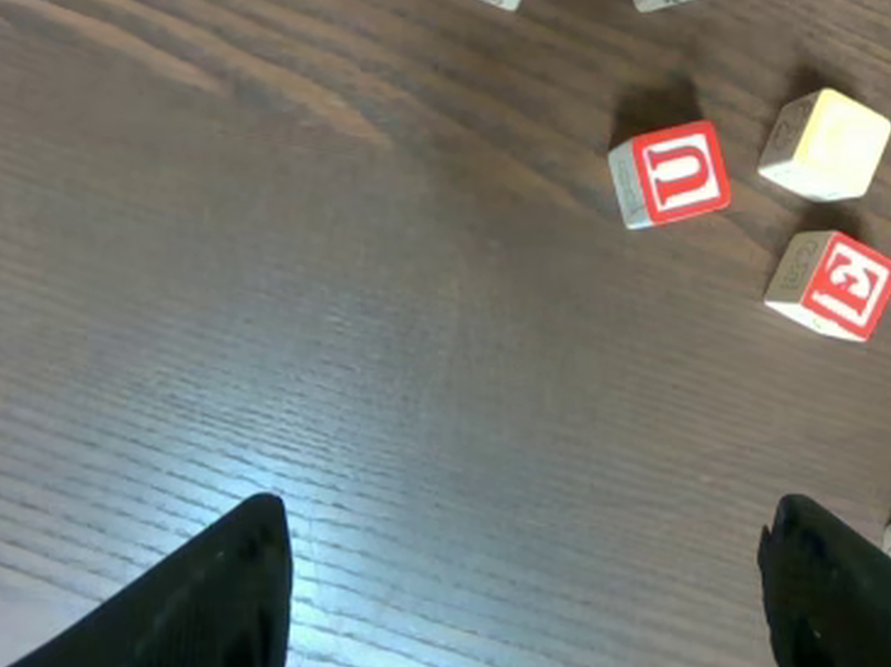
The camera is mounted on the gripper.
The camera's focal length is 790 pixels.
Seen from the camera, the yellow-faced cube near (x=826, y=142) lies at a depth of 27 centimeters.
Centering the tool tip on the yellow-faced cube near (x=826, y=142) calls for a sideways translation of 11 centimeters right.
